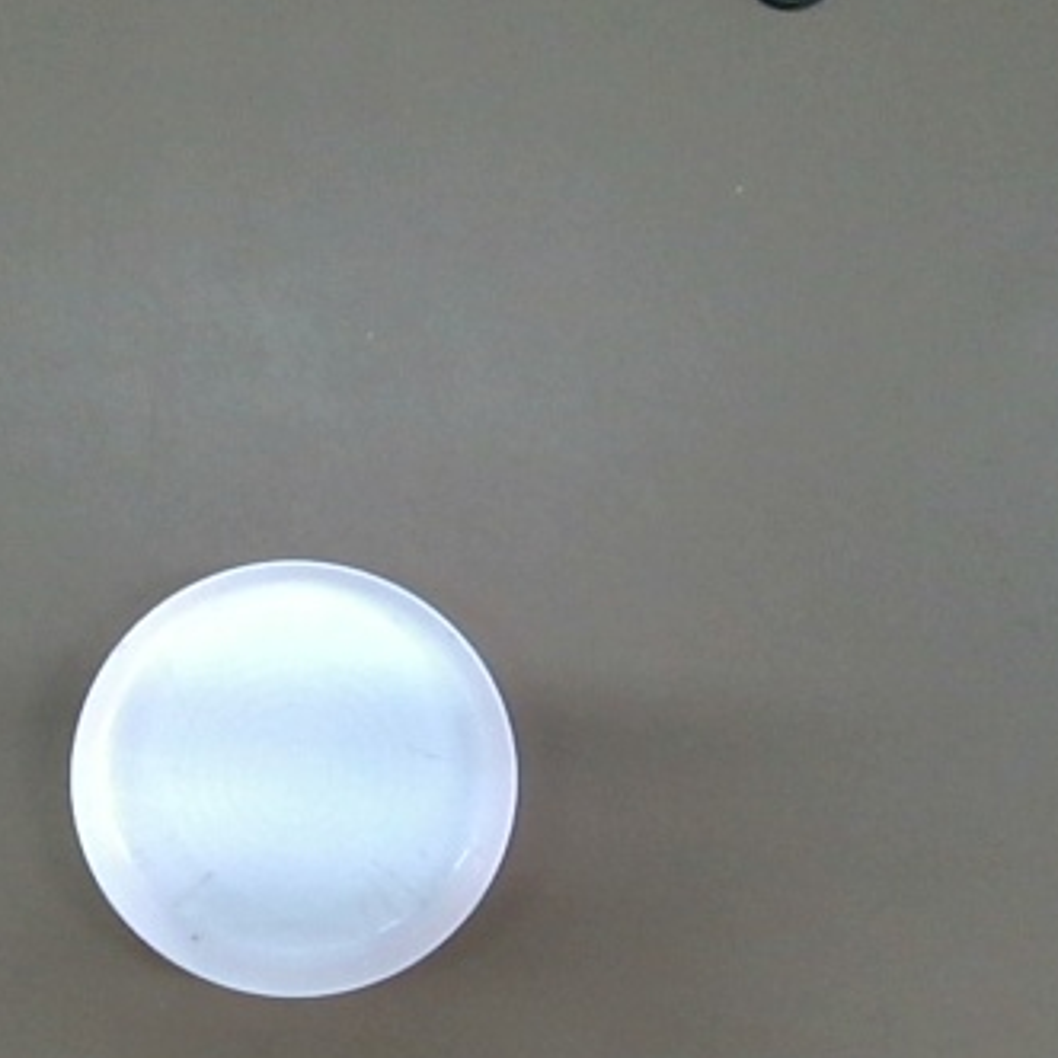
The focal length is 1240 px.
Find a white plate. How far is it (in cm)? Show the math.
Location: (292, 771)
Edge pixels: (139, 624), (448, 934)
Apparent span = √((448 - 139)² + (934 - 624)²) = 438 px
Actual span ≈ 18.5 cm
Distance = focal length · actual span / apparent span = 1240 · 18.5 / 438 = 52.4 cm
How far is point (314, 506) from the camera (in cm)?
51.5
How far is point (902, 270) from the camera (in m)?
0.51
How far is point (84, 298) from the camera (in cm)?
50.1
